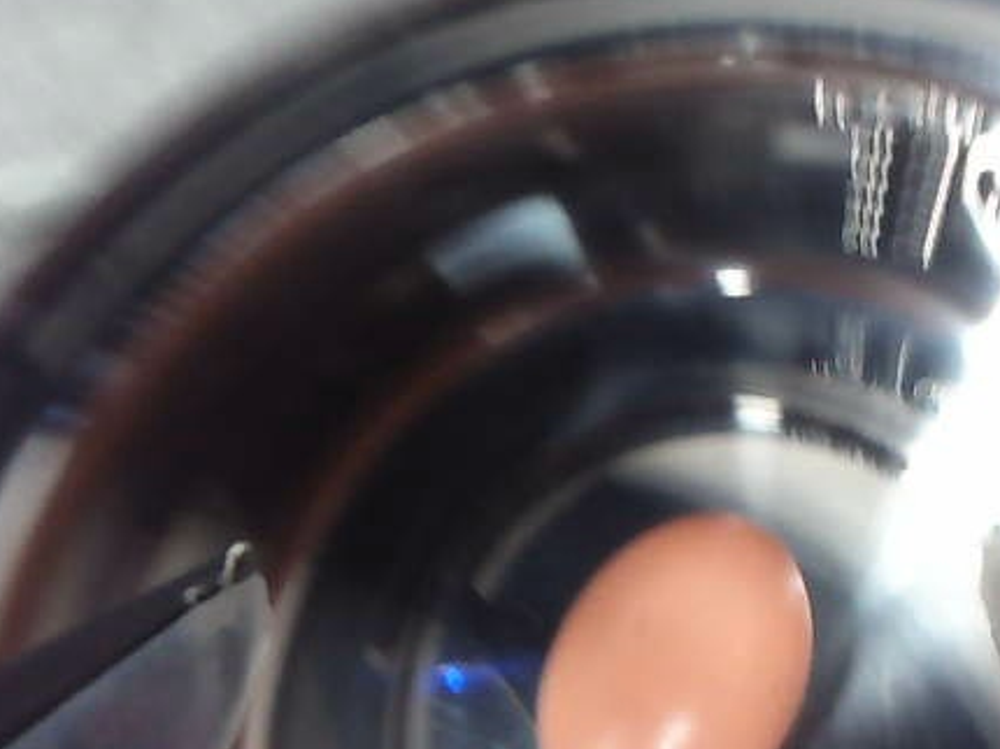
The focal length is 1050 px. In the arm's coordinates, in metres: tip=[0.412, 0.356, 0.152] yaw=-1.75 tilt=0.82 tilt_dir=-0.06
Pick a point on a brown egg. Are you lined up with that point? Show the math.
Brown egg: pixel (675, 673)
Where the gripper would land if it went straight down: (661, 638)
Gap right in the picture ≈ 0.002 m
Gap up in the picture ≈ -0.005 m
Picture right, in the arm's axes = (cos(yaw), sin(yaw)) = (cos(-1.75), sin(-1.75)) = (-0.178, -0.984)
Picture up, in the arm's axes = (-sin(yaw), cos(yaw)) = (0.984, -0.178)
Move = gap right · picture right + gap up · picture up = 0.002 · (-0.178, -0.984) + (-0.005) · (0.984, -0.178) = (-0.005, -0.001) m
Goal = tip + move = (0.412, 0.356) + (-0.005, -0.001) = (0.407, 0.355) m
Distance to move = √((-0.005)² + (-0.001)²) = 0.005 m
Lined up (within 0.02 m)? 0.005 < 0.02, so yes
